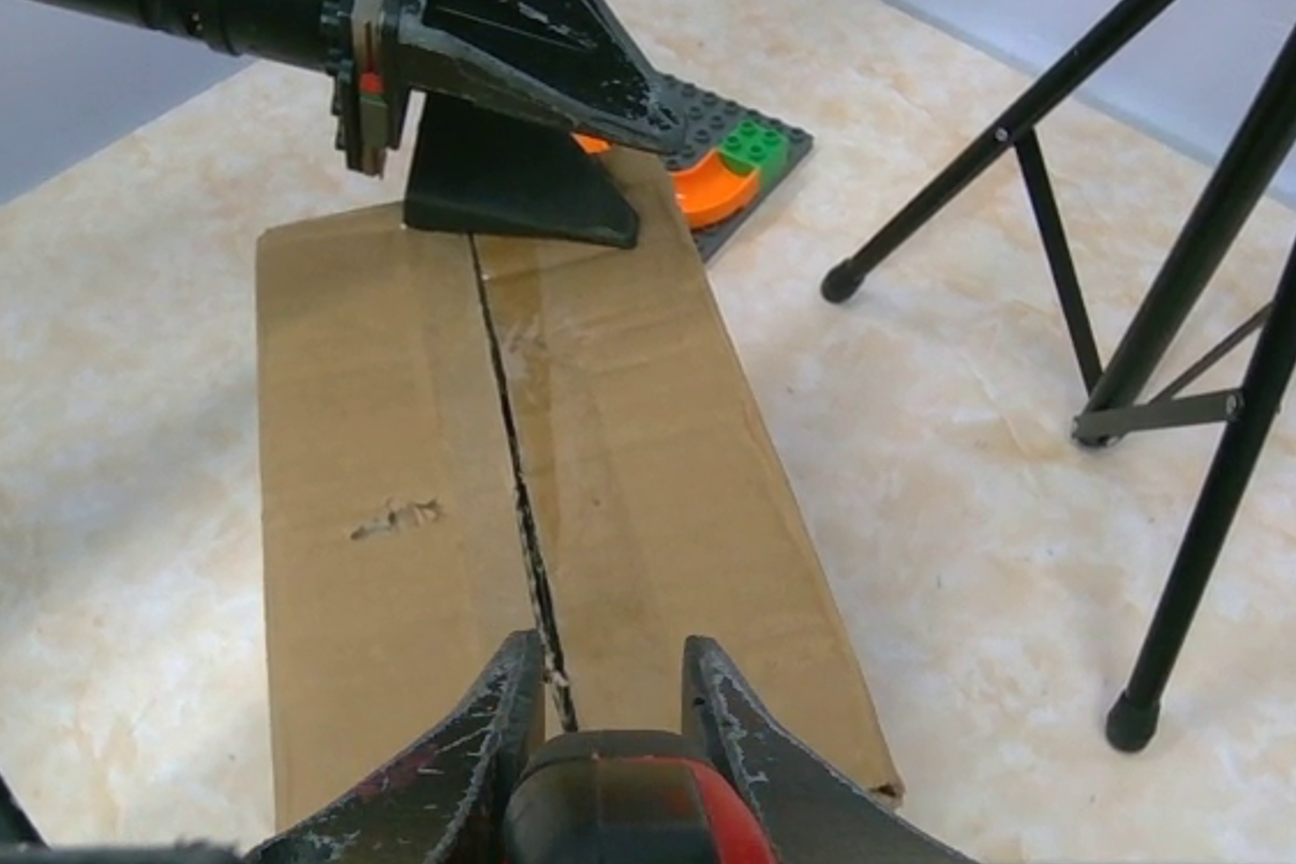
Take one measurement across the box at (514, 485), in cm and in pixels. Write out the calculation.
Actual size ≈ 15.0 cm
Endpoints: (263, 496), (785, 474)
Size in the image = √((785 − 263)² + (496 − 474)²) = 522 px
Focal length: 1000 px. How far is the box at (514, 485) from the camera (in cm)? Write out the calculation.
Distance = focal length × actual size ÷ size in the image = 1000 × 15.0 ÷ 522 = 28.7 cm
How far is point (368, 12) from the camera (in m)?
0.257
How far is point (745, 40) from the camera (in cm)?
68.1
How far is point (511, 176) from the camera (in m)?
0.339
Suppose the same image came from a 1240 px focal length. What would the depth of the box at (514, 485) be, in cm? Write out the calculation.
Distance = focal length × actual size ÷ size in the image = 1240 × 15.0 ÷ 522 = 35.6 cm
